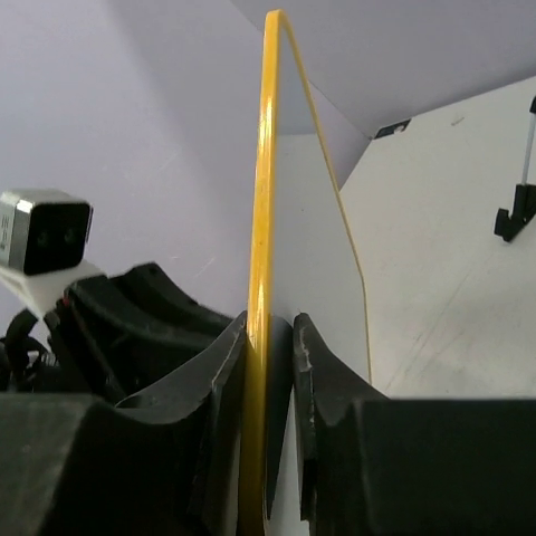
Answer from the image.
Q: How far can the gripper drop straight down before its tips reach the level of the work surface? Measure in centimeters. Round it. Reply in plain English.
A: I'd estimate 31 centimeters.
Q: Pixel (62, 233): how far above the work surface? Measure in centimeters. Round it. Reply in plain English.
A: Its height is 38 centimeters.
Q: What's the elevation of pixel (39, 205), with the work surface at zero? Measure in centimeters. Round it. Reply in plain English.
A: It's 40 centimeters up.
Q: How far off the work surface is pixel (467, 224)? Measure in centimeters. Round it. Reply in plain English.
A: Its height is 0 centimeters.
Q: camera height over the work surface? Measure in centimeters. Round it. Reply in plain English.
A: The camera is at 38 centimeters.
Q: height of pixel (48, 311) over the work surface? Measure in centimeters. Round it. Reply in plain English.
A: Its height is 37 centimeters.
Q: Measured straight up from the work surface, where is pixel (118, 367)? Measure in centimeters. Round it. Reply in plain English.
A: It's 33 centimeters up.
